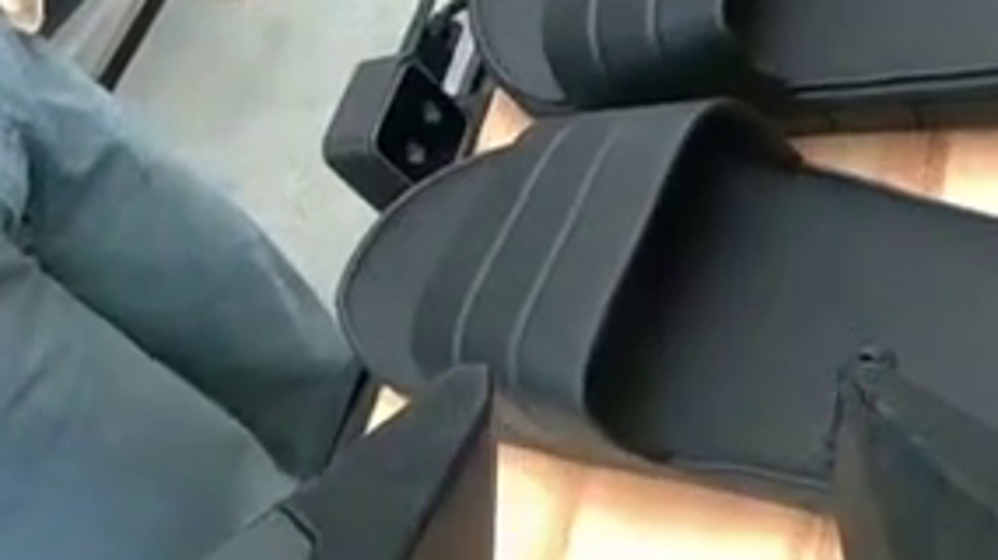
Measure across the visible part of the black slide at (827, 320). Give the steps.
Physical size ≈ 9.6 cm
Edge pixels: (789, 503), (856, 181)
Apparent size = √((856 − 789)² + (503 − 181)²) = 329 px
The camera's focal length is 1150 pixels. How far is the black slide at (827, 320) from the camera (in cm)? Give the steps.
Depth = focal length × physical size ÷ apparent size = 1150 × 9.6 ÷ 329 = 33.6 cm
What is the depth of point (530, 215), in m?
0.355
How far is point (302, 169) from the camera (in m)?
1.821
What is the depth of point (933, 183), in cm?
35.8
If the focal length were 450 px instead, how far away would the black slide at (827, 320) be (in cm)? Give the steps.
Depth = focal length × physical size ÷ apparent size = 450 × 9.6 ÷ 329 = 13.1 cm
